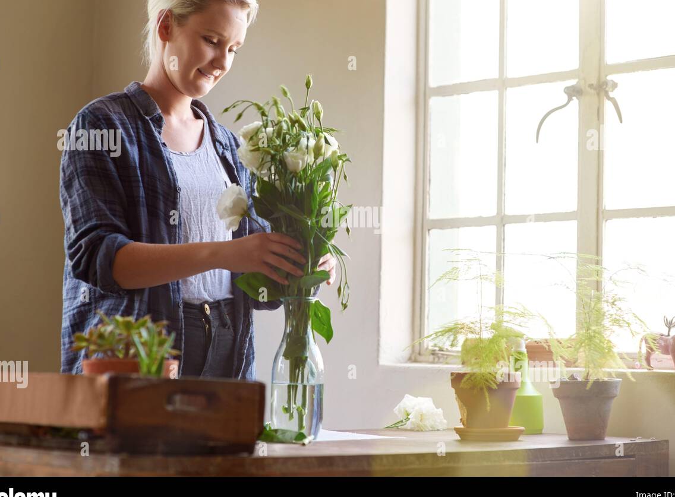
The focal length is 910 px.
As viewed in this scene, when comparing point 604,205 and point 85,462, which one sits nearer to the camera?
point 85,462

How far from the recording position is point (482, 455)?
1450 mm

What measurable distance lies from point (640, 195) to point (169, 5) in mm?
1362

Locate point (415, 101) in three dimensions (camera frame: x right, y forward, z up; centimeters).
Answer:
(25, 296, 48)

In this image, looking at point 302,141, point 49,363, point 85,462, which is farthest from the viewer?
point 49,363

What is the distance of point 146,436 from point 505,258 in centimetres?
182

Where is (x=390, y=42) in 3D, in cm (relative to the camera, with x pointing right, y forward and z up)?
(17, 287, 65)

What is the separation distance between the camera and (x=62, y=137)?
3603mm

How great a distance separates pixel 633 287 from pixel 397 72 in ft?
3.36

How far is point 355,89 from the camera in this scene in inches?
113

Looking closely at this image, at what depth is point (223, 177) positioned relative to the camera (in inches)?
81.9

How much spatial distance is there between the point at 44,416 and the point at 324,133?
73 centimetres

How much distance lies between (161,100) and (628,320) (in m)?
1.20

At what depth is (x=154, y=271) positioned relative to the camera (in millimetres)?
1651

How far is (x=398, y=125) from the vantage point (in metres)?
2.89

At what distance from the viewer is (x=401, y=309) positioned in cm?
285

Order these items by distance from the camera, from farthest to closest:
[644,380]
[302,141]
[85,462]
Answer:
1. [644,380]
2. [302,141]
3. [85,462]

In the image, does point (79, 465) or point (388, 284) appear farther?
point (388, 284)

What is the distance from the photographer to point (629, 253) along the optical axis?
2.47m

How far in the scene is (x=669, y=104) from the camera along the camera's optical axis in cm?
247

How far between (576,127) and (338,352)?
3.23 ft

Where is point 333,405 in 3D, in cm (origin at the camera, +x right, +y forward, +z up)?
(-1, 284, -49)

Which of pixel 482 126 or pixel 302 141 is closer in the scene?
pixel 302 141
